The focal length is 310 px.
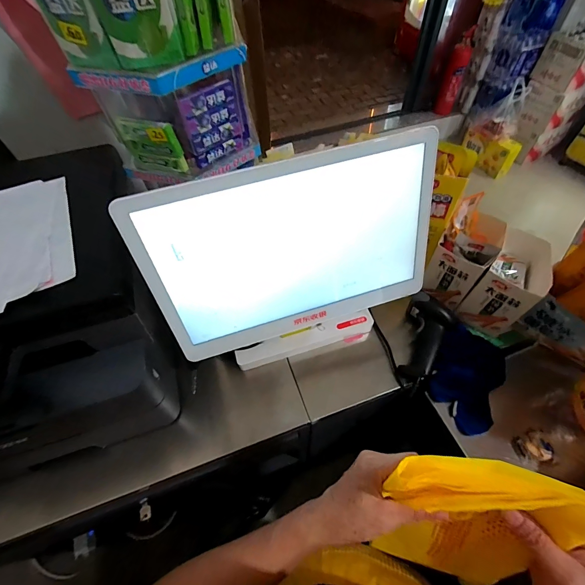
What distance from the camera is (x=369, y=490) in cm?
27.9

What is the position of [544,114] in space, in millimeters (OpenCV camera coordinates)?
(1584, -1110, 1965)

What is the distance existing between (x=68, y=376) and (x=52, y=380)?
0.02 m

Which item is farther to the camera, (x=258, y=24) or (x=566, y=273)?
(x=258, y=24)

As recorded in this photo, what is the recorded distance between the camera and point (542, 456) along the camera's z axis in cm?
44.2

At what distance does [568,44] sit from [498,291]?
2.36 m

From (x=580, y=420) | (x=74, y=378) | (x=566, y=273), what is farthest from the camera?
(x=566, y=273)

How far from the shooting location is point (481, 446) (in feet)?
2.07

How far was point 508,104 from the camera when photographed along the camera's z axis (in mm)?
1872

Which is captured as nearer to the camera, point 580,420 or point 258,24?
point 580,420

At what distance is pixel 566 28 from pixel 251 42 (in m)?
1.87

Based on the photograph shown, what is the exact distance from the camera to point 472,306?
1.790 ft

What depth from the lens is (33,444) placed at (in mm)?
393

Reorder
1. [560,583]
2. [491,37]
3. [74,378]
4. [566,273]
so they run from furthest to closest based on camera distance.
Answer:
[491,37] > [566,273] > [74,378] > [560,583]

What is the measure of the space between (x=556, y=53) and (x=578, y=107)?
0.35 metres

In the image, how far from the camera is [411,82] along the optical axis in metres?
2.10

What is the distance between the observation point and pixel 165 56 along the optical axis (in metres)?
0.34

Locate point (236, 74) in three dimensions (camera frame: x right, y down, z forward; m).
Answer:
(-0.068, -0.263, 0.386)

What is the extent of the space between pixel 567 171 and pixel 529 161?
0.782ft

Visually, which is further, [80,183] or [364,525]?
[80,183]

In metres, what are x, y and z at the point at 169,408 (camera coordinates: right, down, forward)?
(-0.185, 0.176, 0.468)

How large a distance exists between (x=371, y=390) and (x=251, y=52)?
1.73 meters

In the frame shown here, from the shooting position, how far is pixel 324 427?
775 millimetres
